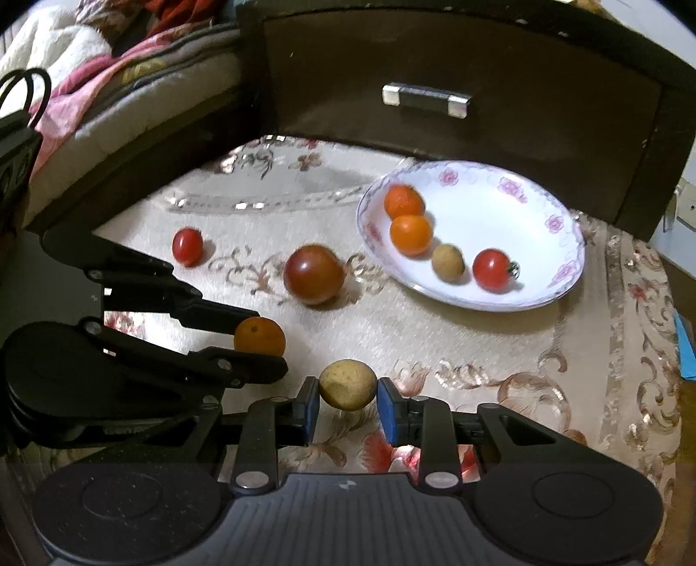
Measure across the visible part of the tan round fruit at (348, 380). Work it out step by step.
Actual span ≈ 2.2 cm
Endpoints: (348, 359), (348, 410)
Apparent span = 410 − 359 = 51 px
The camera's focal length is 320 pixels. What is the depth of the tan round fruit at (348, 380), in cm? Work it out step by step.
Distance = focal length × actual span ÷ apparent span = 320 × 2.2 ÷ 51 = 13.8 cm
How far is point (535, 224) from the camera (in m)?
0.243
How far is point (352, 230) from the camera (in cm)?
27.9
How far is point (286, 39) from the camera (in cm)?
29.1
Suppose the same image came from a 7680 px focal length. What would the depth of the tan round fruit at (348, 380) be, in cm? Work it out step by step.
Distance = focal length × actual span ÷ apparent span = 7680 × 2.2 ÷ 51 = 331.3 cm
